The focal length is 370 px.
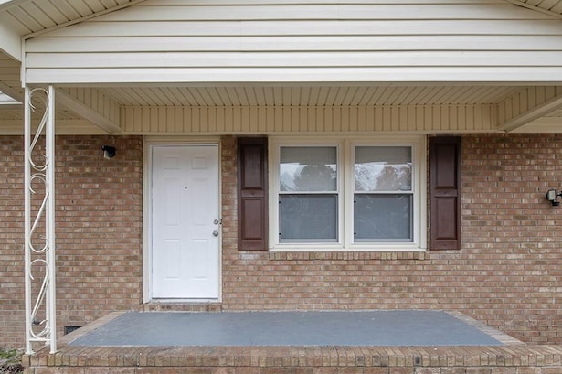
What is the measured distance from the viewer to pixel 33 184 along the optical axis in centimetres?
463

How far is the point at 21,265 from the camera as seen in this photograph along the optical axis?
467 centimetres

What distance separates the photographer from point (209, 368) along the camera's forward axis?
3.12 metres

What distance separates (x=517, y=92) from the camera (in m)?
4.03

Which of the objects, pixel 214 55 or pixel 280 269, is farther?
pixel 280 269

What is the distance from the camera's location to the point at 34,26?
2.94 meters

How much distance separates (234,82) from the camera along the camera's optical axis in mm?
3080

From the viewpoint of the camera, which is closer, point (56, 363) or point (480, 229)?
point (56, 363)

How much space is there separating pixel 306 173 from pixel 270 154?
52 centimetres

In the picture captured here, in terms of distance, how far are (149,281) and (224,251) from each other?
3.40ft

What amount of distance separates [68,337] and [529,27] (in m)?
4.90

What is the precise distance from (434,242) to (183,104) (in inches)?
136

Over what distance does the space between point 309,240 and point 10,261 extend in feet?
12.3

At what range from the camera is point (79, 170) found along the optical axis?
15.0 feet

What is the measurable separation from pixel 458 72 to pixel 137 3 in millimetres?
2696

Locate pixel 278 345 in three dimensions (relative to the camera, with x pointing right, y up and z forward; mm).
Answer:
(-24, -1428, 3346)

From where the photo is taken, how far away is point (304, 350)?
126 inches

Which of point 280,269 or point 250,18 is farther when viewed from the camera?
point 280,269

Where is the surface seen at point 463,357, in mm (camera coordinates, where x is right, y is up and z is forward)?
(1536, -1436, 3096)

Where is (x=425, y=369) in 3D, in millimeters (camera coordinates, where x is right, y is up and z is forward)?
(1211, -1532, 3092)

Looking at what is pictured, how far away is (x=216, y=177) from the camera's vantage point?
15.2 ft
